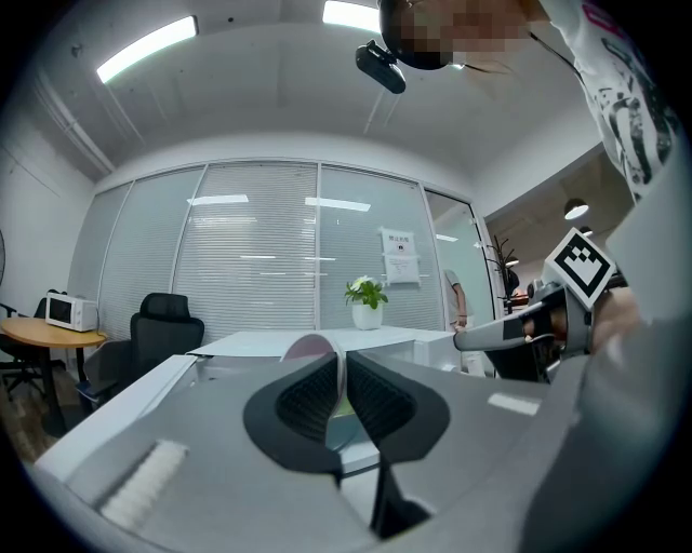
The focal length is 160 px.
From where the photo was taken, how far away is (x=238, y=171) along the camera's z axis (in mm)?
1172

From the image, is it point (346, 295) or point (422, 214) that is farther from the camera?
point (422, 214)

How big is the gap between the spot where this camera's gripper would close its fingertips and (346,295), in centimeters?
34.4

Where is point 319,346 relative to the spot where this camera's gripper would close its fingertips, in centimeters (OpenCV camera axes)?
(-2.8, 0.7, 1.8)

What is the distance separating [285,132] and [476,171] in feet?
9.23

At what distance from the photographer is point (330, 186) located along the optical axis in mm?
1356

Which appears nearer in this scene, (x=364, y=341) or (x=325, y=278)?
(x=364, y=341)

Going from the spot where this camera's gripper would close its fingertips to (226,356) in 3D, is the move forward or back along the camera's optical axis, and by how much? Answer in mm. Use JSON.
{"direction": "forward", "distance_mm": 64}

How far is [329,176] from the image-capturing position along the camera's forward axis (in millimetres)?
1381

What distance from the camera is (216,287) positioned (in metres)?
0.94

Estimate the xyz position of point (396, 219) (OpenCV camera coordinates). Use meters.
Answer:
(0.495, -0.513, 1.449)

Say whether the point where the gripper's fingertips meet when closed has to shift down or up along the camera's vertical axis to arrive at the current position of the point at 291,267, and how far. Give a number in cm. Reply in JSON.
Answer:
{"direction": "up", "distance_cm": 10.1}

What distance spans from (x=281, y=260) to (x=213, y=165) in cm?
122.6

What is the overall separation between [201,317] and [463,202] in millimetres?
3193

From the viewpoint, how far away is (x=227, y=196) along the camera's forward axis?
1.10m

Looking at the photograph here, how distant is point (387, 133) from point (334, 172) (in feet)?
4.00

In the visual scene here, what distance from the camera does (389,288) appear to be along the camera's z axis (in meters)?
1.26

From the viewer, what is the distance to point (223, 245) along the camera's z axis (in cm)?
101.3

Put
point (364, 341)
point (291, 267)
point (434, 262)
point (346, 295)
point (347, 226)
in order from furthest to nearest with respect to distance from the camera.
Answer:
point (434, 262), point (347, 226), point (291, 267), point (346, 295), point (364, 341)

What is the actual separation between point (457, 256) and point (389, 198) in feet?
3.43

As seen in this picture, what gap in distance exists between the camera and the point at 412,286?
132.2 centimetres

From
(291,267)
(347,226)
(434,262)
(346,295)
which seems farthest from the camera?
(434,262)

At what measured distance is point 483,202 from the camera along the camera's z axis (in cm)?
187.6

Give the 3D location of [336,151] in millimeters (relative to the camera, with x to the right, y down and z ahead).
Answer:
(-71, -1291, 1474)

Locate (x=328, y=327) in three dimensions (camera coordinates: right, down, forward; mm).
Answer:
(-105, 367, 1074)

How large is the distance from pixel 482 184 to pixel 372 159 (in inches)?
72.34

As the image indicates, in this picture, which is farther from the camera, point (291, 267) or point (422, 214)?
point (422, 214)
